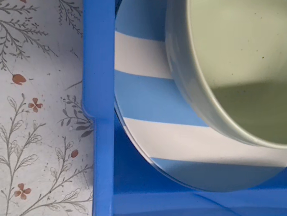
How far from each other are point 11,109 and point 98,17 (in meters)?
0.126

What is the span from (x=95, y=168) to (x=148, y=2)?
0.140m

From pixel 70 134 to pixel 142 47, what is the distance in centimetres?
9.9

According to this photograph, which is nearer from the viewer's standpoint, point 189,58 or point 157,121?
point 189,58

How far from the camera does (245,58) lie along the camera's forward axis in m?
0.257

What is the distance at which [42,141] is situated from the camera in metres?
0.255

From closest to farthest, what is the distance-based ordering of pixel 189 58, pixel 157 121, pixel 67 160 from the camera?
1. pixel 189 58
2. pixel 157 121
3. pixel 67 160

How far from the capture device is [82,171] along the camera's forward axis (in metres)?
0.263

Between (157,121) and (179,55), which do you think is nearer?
(179,55)

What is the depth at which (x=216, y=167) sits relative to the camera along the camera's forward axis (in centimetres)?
24.7

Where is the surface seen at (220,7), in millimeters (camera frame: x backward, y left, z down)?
(-247, -60, -74)

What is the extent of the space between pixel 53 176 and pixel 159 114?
0.113 metres

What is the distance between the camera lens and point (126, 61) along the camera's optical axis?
9.21 inches

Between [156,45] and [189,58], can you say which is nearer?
[189,58]

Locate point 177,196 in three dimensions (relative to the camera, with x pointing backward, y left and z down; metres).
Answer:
(-0.263, -0.031, 0.078)

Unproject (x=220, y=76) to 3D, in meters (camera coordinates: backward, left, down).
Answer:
(-0.253, -0.063, -0.023)

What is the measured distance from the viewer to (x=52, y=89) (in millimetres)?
262

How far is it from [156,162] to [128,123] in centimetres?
3.7

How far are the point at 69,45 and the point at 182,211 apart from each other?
173 mm

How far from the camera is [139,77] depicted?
0.237 m

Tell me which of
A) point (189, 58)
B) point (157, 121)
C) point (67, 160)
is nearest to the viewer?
point (189, 58)

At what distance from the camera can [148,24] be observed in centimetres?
24.4

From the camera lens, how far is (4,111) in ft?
0.811
